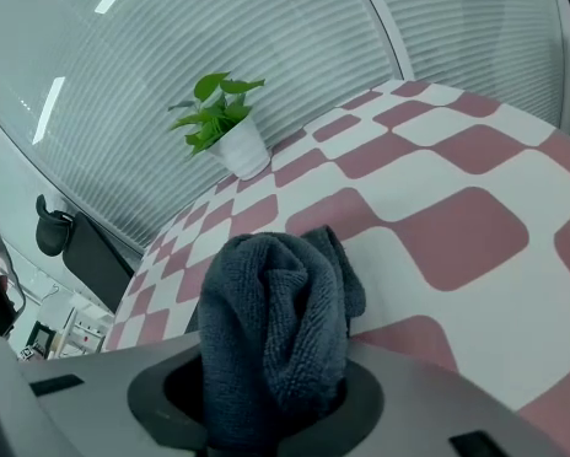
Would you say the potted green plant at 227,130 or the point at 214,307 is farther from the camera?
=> the potted green plant at 227,130
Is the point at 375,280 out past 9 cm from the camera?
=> yes
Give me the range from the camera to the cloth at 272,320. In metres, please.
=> I'd estimate 0.061 m.
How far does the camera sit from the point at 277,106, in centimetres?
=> Close to 40.3 cm.
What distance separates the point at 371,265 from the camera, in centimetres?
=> About 12.6 cm.
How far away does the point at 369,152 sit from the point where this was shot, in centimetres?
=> Looks like 21.2 cm.
